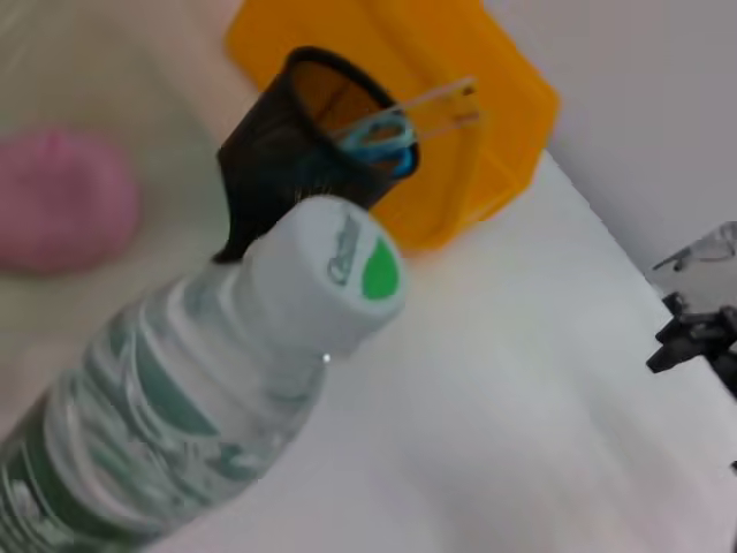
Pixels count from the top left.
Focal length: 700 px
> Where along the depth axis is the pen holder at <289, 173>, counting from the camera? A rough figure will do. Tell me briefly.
Estimated at 33 cm.
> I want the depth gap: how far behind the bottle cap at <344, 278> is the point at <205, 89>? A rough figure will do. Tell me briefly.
That's about 32 cm.
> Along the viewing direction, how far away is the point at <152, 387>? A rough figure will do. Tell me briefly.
I'd say 16 cm.
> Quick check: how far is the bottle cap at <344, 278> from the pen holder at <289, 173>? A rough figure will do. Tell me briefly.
Close to 20 cm.
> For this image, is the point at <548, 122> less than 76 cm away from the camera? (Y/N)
Y
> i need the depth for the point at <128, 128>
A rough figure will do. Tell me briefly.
The point at <128, 128> sits about 35 cm away.
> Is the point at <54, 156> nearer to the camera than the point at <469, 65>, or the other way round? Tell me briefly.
the point at <54, 156>
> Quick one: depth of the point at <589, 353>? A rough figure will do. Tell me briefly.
About 59 cm from the camera.
